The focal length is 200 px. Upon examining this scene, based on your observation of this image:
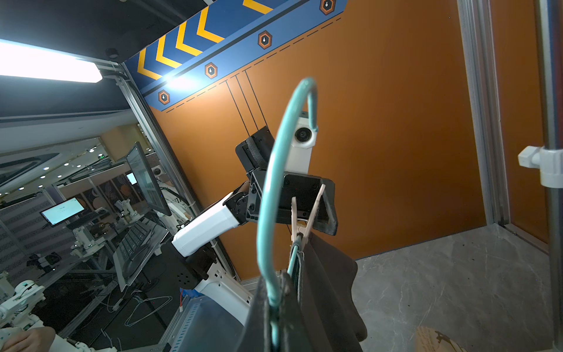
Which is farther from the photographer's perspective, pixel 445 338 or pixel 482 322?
pixel 482 322

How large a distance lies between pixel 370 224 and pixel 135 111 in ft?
3.056

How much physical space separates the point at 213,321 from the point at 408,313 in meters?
0.677

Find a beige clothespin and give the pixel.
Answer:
(313,215)

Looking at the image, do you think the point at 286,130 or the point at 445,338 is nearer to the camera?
the point at 286,130

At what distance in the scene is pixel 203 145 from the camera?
0.724 metres

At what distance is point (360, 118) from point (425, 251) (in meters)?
0.471

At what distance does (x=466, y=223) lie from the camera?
700mm

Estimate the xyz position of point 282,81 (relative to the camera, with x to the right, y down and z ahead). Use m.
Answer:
(0.021, -0.267, 0.628)

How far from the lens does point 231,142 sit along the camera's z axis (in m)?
0.708

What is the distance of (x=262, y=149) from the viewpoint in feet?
1.114

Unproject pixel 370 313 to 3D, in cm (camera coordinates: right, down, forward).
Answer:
(27.5, 38.0, 56.9)

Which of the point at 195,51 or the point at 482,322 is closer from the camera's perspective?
the point at 482,322

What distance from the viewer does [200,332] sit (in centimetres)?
75.3

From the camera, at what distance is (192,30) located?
24.13 inches

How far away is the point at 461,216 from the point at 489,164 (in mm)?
185

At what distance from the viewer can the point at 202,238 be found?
42.1 cm

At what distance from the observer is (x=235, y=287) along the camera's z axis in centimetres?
50.5
